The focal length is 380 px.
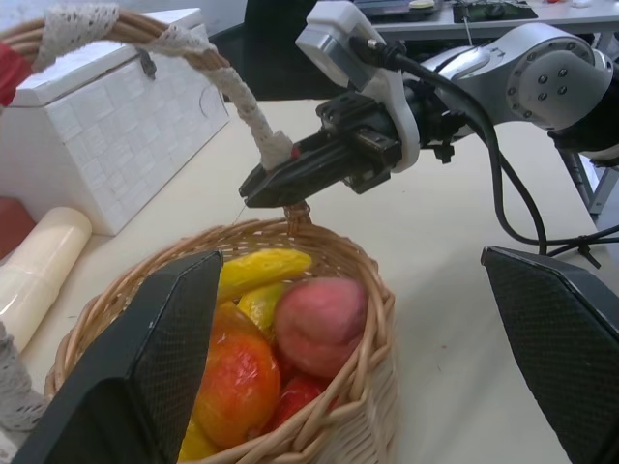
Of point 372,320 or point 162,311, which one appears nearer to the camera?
point 162,311

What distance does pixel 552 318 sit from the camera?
7.4 centimetres

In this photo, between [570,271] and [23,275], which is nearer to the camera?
[570,271]

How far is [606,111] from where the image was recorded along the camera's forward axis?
248 millimetres

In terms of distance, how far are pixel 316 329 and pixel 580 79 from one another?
0.748 ft

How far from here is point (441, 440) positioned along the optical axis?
0.820ft

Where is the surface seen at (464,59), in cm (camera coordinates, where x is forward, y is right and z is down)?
(25.2, 10.5, -11.7)

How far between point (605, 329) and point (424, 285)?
0.991 ft

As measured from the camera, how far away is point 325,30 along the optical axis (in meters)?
0.198

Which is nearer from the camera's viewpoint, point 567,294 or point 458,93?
point 567,294

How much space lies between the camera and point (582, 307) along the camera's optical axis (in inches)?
2.60

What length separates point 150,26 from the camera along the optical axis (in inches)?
5.61

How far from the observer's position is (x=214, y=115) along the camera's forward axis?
693mm

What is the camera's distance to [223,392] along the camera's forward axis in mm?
200

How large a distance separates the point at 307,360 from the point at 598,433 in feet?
0.557

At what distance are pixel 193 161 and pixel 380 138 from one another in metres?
0.484

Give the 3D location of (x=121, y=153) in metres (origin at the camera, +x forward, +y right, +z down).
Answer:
(0.511, -0.250, -0.109)
